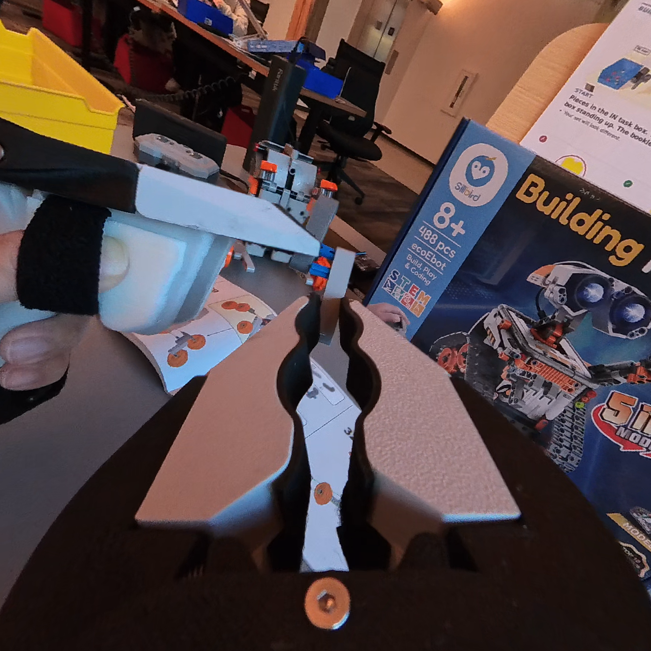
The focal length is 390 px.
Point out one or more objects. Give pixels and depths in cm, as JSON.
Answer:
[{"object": "grey controller", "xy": [171, 156], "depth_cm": 52.0}, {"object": "yellow bin", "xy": [40, 94], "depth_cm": 33.3}, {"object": "blue robot kit box", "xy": [599, 345], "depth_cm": 27.1}, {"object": "open instruction booklet", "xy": [216, 325], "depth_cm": 31.9}]

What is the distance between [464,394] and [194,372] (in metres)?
0.235

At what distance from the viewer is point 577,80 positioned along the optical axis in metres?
0.364

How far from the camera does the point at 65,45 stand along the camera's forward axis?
3.532 meters

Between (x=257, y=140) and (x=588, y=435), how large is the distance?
2.067ft

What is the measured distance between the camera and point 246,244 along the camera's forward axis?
44.7cm

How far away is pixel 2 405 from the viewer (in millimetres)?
164

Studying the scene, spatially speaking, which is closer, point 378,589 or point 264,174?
point 378,589

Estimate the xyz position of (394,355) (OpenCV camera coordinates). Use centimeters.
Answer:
(1.8, 0.8, 10.1)

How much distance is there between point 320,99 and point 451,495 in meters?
2.461

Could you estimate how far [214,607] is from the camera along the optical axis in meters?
0.050

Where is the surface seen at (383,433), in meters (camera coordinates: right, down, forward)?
(0.012, 0.022, 0.079)

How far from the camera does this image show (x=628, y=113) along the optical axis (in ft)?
1.136

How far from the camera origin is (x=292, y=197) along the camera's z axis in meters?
0.434

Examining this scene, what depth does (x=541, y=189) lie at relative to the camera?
276 mm

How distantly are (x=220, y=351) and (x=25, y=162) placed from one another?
204 millimetres
